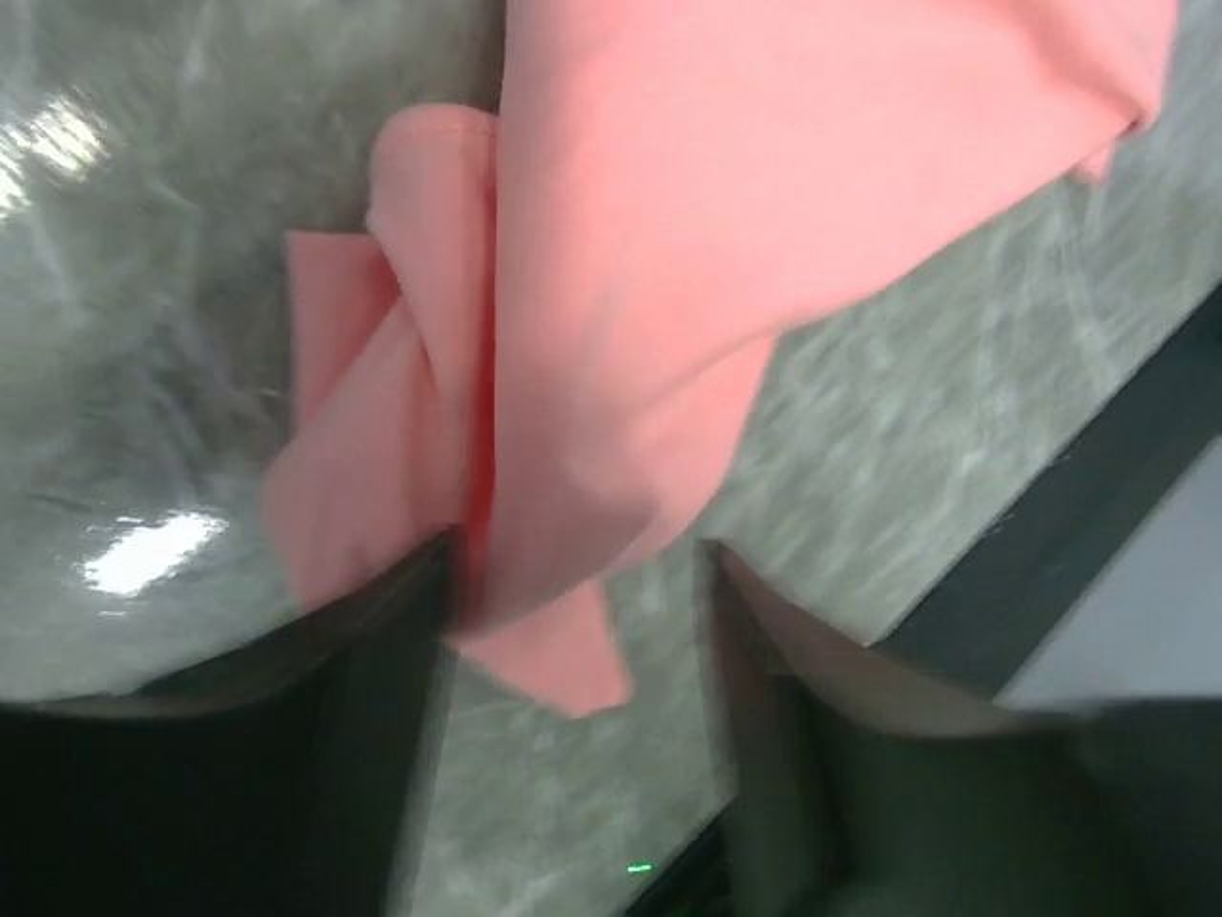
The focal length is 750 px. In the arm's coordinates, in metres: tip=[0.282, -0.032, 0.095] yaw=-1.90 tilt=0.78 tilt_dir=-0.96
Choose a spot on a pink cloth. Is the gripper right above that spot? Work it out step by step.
Pink cloth: pixel (503, 348)
Going straight down, the gripper lands at: (443, 452)
Offset right in the image ≈ -0.003 m
Offset up in the image ≈ 0.038 m
Image right, in the arm's axes = (cos(yaw), sin(yaw)) = (cos(-1.90), sin(-1.90)) = (-0.323, -0.946)
Image up, in the arm's axes = (-sin(yaw), cos(yaw)) = (0.946, -0.323)
Move = offset right · image right + offset up · image up = -0.003 · (-0.323, -0.946) + 0.038 · (0.946, -0.323) = (0.037, -0.009) m
New position = tip + move = (0.282, -0.032) + (0.037, -0.009) = (0.319, -0.041) m
Distance to move = √(0.037² + (-0.009)²) = 0.038 m
Lined up (within 0.02 m)? 0.038 ≥ 0.02, so no
